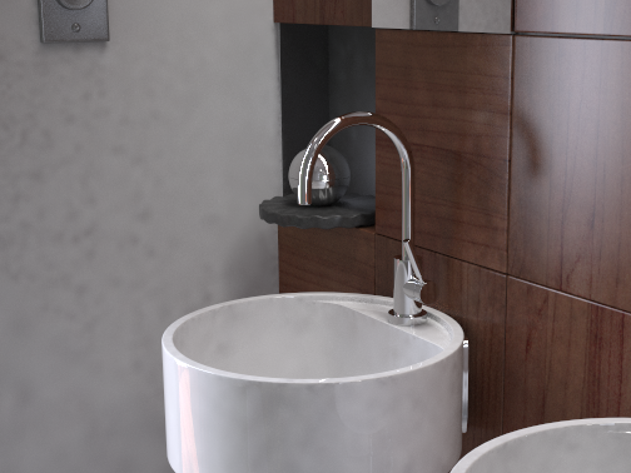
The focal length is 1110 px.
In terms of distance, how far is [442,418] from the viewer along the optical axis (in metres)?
1.43

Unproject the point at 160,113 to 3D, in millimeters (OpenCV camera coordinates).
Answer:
(-257, -205, 1865)

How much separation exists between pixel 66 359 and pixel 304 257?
0.44m

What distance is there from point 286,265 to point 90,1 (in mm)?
577

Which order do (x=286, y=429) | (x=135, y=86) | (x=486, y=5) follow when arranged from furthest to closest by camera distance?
(x=135, y=86) > (x=486, y=5) > (x=286, y=429)

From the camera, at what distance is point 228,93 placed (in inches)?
75.7

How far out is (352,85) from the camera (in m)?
1.96

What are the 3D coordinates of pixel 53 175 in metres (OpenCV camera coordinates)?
(-0.42, -0.10, 1.79)

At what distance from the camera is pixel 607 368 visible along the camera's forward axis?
1343 millimetres

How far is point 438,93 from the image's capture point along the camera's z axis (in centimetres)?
157

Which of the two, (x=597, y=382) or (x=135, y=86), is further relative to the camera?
(x=135, y=86)

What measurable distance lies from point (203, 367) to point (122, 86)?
2.01 feet

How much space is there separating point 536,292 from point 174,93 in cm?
75

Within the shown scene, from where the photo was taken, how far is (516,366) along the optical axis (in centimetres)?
149

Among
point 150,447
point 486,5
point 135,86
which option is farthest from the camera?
point 150,447

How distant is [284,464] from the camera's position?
1.36 metres

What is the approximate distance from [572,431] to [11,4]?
1.06m

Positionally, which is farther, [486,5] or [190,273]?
[190,273]

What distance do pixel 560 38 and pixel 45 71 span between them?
82 centimetres

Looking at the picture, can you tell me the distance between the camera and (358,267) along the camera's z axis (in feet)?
5.92

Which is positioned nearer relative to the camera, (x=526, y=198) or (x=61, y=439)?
(x=526, y=198)

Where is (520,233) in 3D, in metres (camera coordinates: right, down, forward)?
(0.27, 0.00, 1.45)

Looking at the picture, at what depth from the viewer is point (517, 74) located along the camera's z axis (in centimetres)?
142
